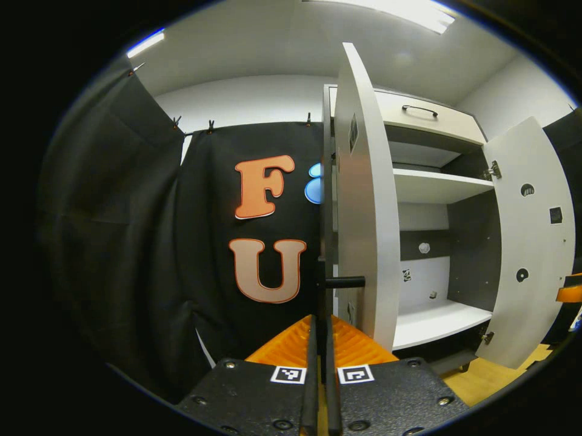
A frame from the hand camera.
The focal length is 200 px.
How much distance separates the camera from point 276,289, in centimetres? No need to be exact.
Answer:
69 cm
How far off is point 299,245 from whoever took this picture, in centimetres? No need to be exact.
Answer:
70 cm
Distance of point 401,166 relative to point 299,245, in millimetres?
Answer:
465 mm
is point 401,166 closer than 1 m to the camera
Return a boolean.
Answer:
true
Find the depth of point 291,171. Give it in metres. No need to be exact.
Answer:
0.75 m
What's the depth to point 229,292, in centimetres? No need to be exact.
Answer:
69 cm
